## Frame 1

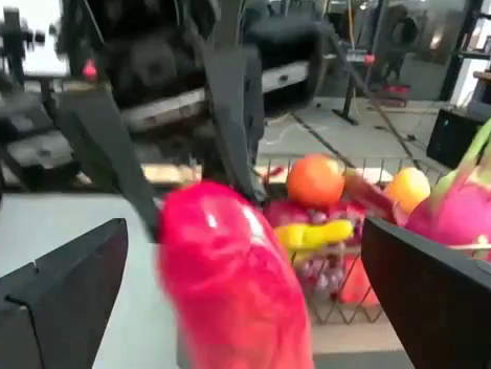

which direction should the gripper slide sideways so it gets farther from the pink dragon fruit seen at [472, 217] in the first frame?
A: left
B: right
A
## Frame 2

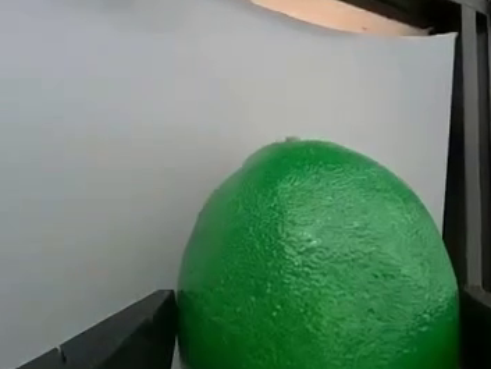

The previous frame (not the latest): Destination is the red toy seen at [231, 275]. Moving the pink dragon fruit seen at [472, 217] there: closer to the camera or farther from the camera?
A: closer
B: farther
A
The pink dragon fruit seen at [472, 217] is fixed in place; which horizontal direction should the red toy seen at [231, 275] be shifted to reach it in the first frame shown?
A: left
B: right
B
